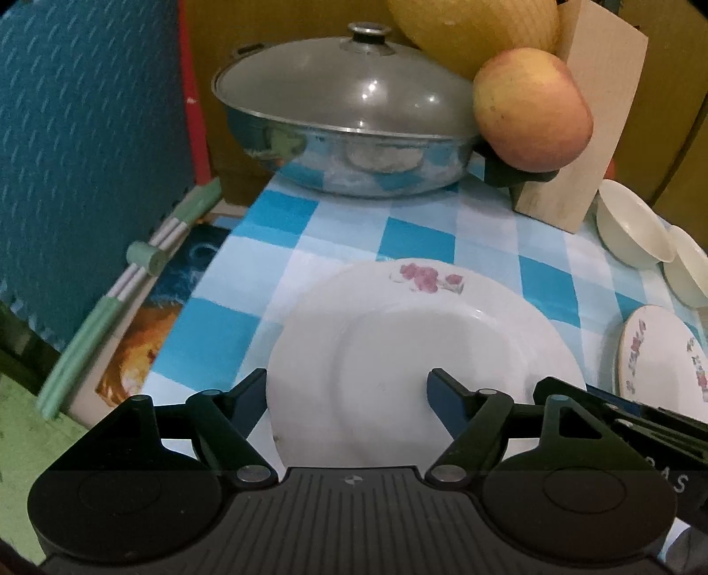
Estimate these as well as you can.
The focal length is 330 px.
**Estimate the camera's range to the point at 122,143. A rough figure will do.**
approximately 16 inches

**Compute the depth of the point at 487,349 in camera coordinates. A rough figure will do.**
approximately 7 inches

**Could you tell me how far apart the point at 479,117 and the point at 177,72 really are? A rough figure will do.**
approximately 22 inches

**Could you estimate how far the point at 534,88 is from the camera? A rough figure will do.**
approximately 5 inches

**Depth estimate for the point at 479,117, please. A rough figure will do.**
approximately 7 inches

**For the log: distance between the point at 113,329 and the point at 534,88? A rough figure will do.**
approximately 25 inches

**which is deeper the point at 547,242 or the point at 177,72**
the point at 177,72

**How far is the point at 113,329 from where the picture was taken? A rough figure will do.**
approximately 18 inches

